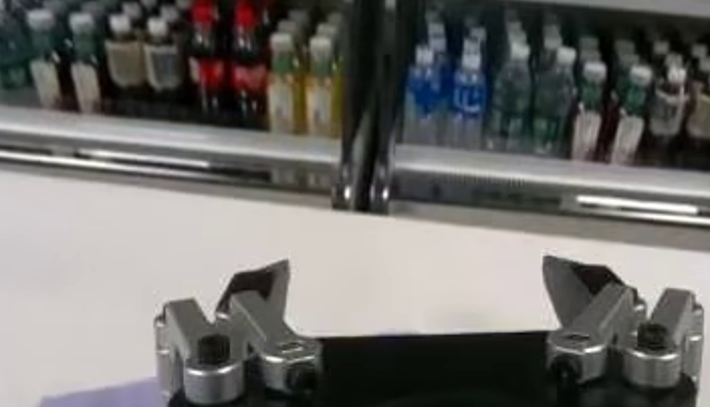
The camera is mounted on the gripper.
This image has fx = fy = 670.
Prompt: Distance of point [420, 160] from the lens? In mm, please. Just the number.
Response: 1180

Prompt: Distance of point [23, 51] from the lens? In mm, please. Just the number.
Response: 1264

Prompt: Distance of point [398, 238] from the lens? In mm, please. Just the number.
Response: 358

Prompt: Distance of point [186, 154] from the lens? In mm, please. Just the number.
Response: 1229

